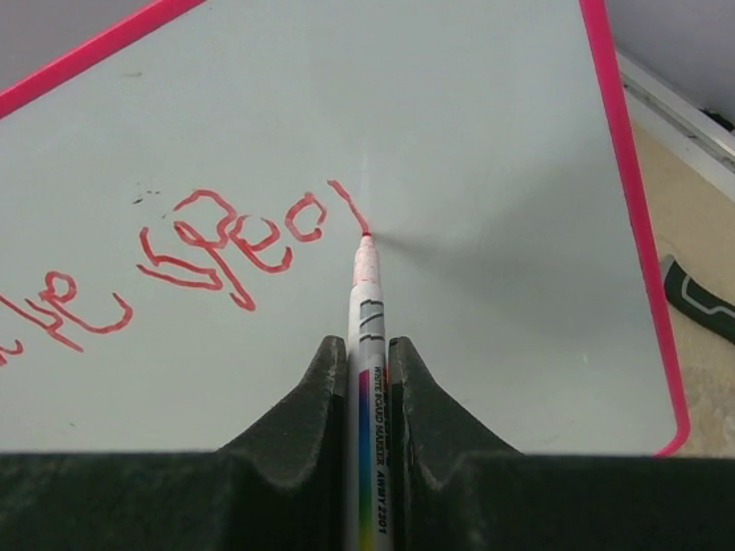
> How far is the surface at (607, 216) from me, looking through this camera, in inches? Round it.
The surface at (607, 216) sits about 7 inches away.
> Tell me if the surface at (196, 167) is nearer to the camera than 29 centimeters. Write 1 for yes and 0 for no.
1
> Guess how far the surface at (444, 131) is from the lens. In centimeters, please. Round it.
The surface at (444, 131) sits about 17 centimeters away.
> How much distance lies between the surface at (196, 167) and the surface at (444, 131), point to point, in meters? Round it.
The distance is about 0.08 meters.
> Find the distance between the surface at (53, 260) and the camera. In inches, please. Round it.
The surface at (53, 260) sits about 8 inches away.
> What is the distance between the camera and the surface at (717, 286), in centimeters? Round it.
Looks like 32 centimeters.
